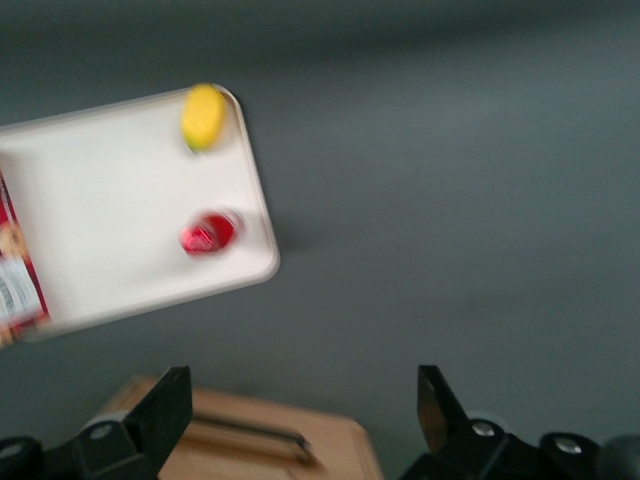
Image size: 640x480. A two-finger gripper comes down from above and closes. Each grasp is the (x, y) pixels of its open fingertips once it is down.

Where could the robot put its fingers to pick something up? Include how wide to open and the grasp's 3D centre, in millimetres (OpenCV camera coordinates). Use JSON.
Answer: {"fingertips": [[180, 116], [232, 128]], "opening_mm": 69, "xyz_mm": [-159, -159, 517]}

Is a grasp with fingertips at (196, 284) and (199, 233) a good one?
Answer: No

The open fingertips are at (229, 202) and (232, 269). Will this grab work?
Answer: No

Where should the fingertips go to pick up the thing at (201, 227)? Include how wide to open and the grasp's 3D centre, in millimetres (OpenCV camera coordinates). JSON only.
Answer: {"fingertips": [[198, 210], [224, 259]], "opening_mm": 65, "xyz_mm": [-132, -6, 451]}

